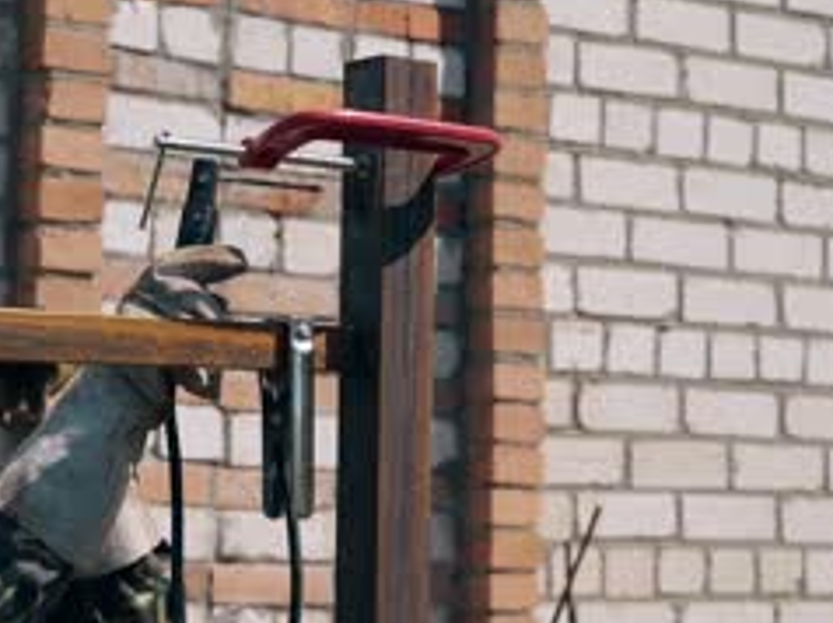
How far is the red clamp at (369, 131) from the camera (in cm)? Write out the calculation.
Edges: (247, 138), (501, 145)
Physical size ≈ 23.0 cm
Size in pixels = √((501 - 247)² + (145 - 138)²) = 254 px
Focal length ≈ 4720 px
Distance from the camera = focal length · physical size / size in pixels = 4720 · 23.0 / 254 = 427.4 cm
